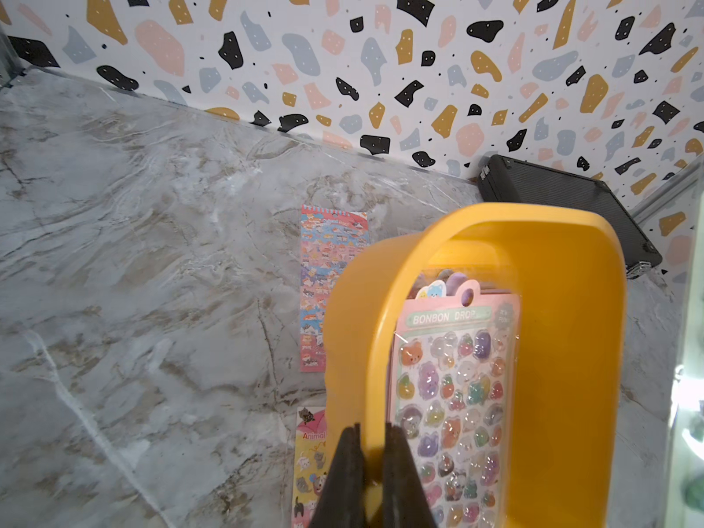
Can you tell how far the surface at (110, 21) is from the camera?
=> That's 414 mm.
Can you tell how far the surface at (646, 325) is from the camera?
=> That's 467 mm.
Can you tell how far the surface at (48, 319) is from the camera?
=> That's 267 mm.
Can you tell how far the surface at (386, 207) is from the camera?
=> That's 457 mm.
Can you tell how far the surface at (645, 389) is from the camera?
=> That's 389 mm.
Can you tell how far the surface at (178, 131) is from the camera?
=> That's 431 mm.
